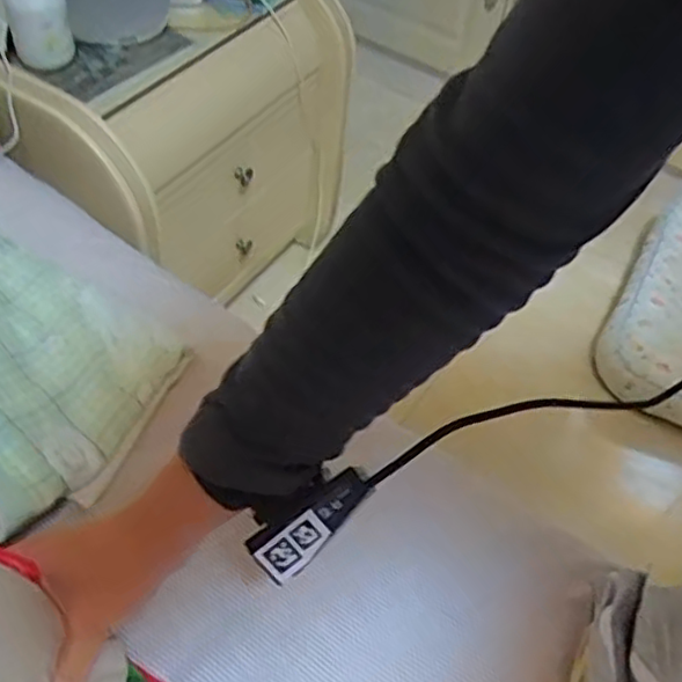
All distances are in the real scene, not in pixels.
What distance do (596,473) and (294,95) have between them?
75.8cm

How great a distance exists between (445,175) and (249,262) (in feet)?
3.002

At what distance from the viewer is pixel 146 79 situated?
33.39 inches

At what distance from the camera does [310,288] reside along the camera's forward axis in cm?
33.7

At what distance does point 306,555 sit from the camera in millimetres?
376

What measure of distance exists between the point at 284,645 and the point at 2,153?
1.863 ft

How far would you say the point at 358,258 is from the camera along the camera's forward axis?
32.0 cm

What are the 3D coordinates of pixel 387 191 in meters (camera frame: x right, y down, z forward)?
(0.019, -0.063, 0.310)

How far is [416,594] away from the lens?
522mm

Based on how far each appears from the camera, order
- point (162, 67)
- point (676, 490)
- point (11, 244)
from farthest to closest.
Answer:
point (676, 490)
point (162, 67)
point (11, 244)

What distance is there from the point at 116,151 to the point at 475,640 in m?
0.635

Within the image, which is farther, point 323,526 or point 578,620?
point 578,620

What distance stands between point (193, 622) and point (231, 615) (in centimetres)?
2.5

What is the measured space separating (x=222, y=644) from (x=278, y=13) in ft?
2.665

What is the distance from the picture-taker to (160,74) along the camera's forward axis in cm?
85.8

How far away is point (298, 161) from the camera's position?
45.51 inches

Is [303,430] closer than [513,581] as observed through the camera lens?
Yes

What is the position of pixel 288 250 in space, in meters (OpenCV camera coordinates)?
(-0.094, -0.162, 1.302)

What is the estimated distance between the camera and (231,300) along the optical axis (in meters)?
1.197

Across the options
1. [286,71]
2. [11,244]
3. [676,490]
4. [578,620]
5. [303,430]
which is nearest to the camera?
[303,430]

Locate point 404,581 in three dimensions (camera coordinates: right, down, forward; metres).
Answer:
(0.046, 0.176, 0.530)

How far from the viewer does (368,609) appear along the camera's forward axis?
19.95 inches

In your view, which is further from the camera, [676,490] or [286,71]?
[676,490]
